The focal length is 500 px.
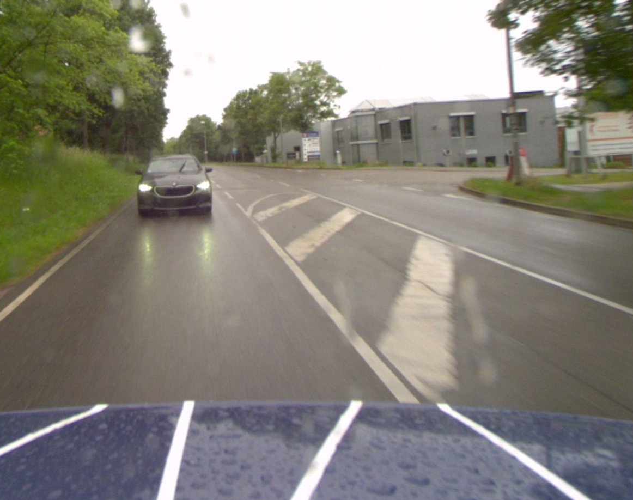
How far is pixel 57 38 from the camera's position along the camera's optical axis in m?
16.5

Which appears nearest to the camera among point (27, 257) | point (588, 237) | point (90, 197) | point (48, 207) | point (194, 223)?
point (27, 257)

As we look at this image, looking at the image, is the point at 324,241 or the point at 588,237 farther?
the point at 588,237

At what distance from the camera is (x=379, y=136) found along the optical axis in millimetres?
50327

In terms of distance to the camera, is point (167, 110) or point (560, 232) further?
point (167, 110)

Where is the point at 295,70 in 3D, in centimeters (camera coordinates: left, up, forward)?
(164, 1386, 3779)

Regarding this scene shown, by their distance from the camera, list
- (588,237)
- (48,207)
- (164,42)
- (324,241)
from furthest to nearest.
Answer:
(164,42) → (48,207) → (588,237) → (324,241)

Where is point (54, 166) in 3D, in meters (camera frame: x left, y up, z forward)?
(11.38, 3.40, 19.49)

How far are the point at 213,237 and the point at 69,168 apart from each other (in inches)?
666

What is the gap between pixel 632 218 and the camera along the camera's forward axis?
33.1 ft

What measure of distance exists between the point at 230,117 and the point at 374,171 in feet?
131

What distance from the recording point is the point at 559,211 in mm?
11641

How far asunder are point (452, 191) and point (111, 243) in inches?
438

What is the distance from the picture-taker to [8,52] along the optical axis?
16.0 metres

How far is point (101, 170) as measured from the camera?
29.2 meters

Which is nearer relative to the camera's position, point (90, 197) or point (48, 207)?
point (48, 207)

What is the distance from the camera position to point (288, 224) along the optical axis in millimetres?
10584

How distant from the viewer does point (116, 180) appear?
88.5 feet

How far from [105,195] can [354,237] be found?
11.9 metres

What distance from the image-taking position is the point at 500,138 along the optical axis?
46201 millimetres

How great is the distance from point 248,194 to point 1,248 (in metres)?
10.5

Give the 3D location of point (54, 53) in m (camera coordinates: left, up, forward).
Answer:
(11.03, 8.13, 18.17)

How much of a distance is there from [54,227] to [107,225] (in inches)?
49.3
